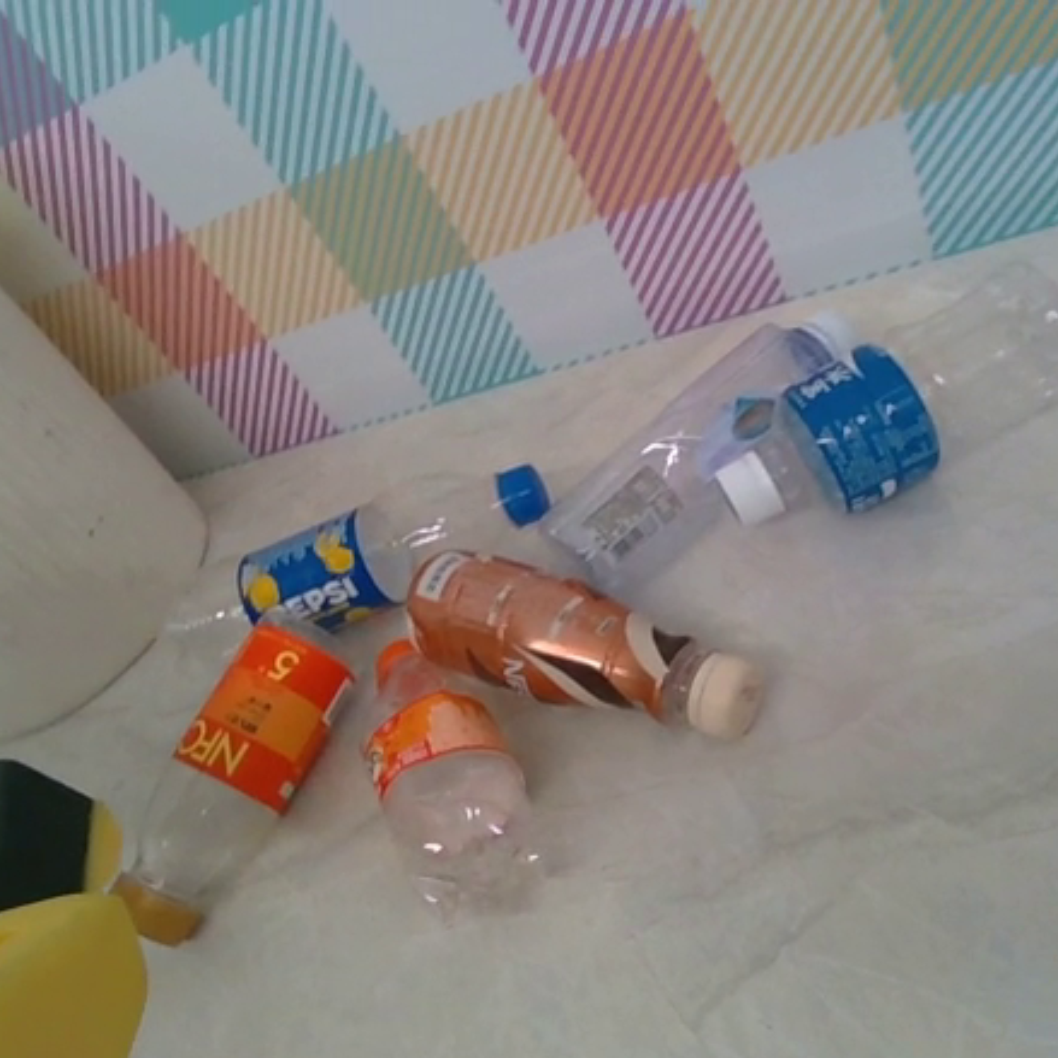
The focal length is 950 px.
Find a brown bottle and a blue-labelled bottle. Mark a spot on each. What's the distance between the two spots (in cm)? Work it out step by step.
Brown bottle: at (543, 637), depth ~ 39.7 cm
Blue-labelled bottle: at (871, 422), depth ~ 39.1 cm
Difference across the image ~ 16.2 cm
Depth difference = 39.7 - 39.1 = 0.6 cm
Straight-line distance = sqrt(difference across the image**2 + depth difference**2) = sqrt(16.2**2 + 0.6**2) = 16.2 cm
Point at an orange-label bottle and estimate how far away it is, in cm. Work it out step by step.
Location: (259, 733)
Edges: (228, 783), (311, 645)
Apparent span = sqrt((311 - 228)**2 + (783 - 645)**2) = 161 px
Actual span ~ 7.4 cm
Depth = focal length * actual span / apparent span = 950 * 7.4 / 161 = 43.7 cm
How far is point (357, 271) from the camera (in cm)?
61.4
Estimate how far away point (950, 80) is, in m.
0.476
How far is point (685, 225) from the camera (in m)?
0.557
